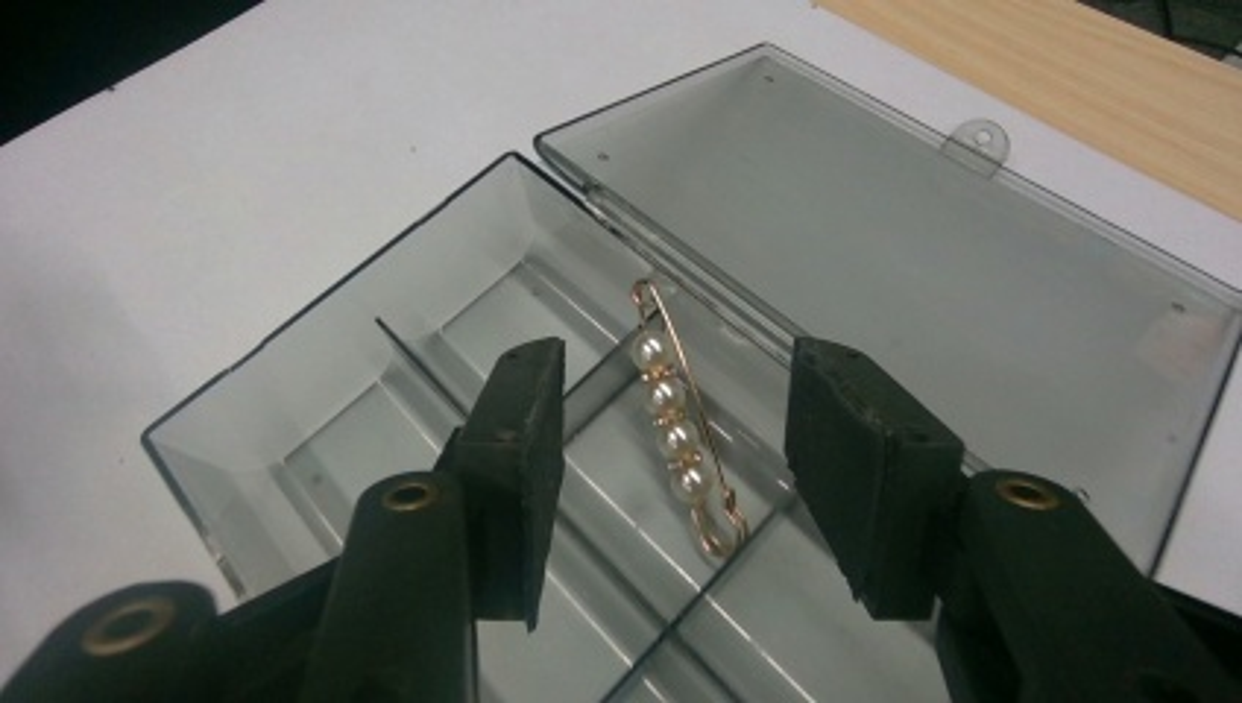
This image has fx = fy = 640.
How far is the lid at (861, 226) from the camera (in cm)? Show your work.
Actual size: about 20.7 cm
Edge pixels: (639, 98), (1204, 425)
Size in the image = sqrt((1204 - 639)^2 + (425 - 98)^2) = 653 px
Depth = focal length * actual size / size in the image = 640 * 20.7 / 653 = 20.3 cm
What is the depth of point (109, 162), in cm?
26.6
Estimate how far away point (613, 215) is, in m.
0.180
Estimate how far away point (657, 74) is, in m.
0.257
